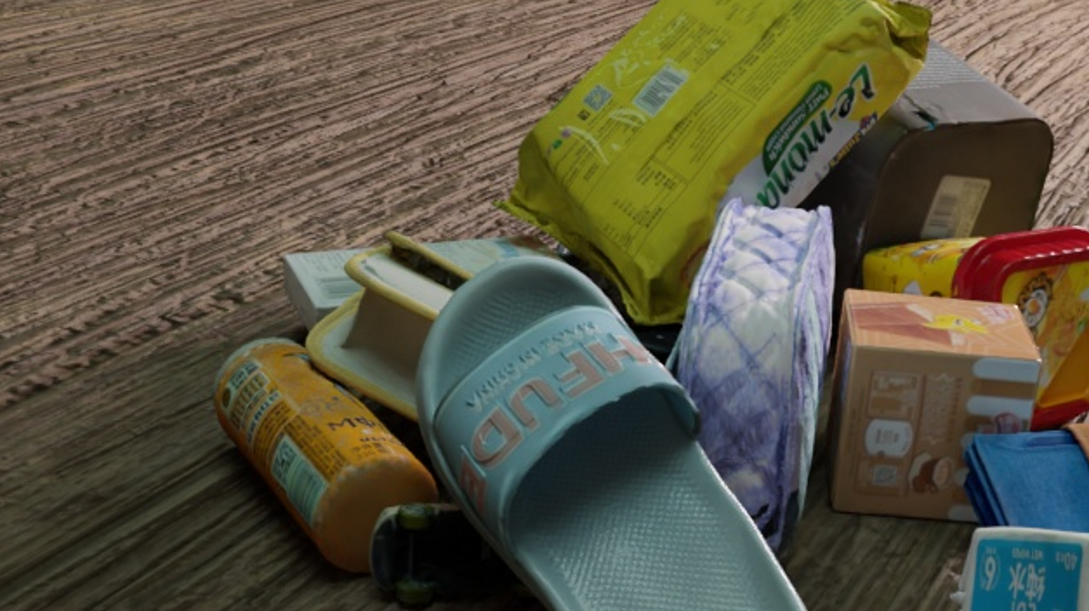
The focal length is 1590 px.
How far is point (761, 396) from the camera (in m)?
0.753
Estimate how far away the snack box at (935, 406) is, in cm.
82.1
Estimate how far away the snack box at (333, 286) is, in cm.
92.9
